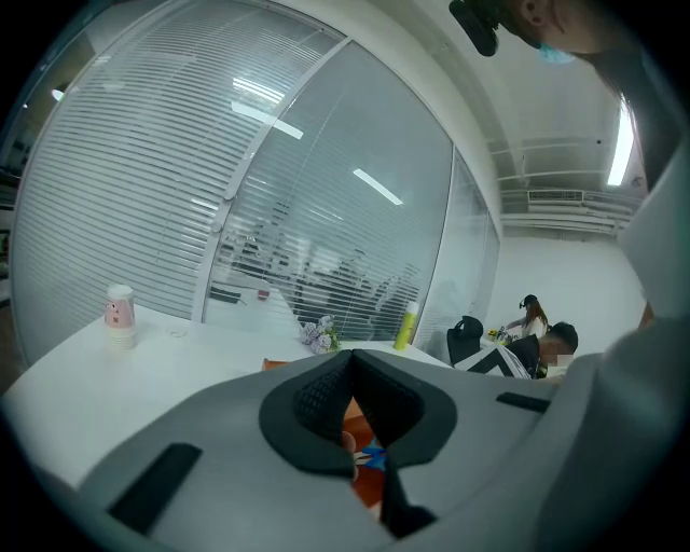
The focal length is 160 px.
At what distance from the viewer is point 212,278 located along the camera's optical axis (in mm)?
388

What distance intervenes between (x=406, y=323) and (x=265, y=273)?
62.3 centimetres

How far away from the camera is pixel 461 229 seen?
114.9cm

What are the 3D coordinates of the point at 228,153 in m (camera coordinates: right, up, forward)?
(-0.341, 0.349, 0.343)

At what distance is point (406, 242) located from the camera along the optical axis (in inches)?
31.12

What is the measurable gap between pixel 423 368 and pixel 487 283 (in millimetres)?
2666

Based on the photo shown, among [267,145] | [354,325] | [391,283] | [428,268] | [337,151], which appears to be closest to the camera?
[267,145]

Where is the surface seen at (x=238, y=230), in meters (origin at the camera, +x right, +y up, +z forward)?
(-0.309, 0.127, 0.411)

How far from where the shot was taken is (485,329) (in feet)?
6.960

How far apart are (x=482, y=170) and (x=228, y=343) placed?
8.491ft

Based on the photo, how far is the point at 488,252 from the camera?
1.731 m

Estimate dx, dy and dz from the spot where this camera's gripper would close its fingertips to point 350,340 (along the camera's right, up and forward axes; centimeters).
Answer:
(1.3, -24.4, 59.2)

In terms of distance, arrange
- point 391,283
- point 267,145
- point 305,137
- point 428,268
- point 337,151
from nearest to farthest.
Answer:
point 267,145, point 305,137, point 337,151, point 391,283, point 428,268

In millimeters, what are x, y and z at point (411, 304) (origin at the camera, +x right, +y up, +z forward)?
(303, -142, 723)

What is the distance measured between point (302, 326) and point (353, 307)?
0.736 ft

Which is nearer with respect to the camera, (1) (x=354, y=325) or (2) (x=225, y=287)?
(2) (x=225, y=287)

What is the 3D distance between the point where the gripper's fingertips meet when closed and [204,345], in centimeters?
40.5

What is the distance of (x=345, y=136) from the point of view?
0.531m

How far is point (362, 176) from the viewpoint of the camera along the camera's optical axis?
60.2cm

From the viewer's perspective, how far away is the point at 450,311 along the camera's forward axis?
1225mm

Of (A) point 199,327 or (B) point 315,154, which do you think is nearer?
(A) point 199,327

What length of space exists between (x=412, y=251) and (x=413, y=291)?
0.229 metres

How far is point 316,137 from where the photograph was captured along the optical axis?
1.562 feet

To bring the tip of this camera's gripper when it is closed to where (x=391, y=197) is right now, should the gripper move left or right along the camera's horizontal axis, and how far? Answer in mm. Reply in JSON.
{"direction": "right", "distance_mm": 202}

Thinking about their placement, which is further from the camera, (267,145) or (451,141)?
(451,141)

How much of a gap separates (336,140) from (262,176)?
0.321m

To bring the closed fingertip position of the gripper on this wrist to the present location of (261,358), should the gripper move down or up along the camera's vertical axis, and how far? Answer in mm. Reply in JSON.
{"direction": "down", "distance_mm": 157}
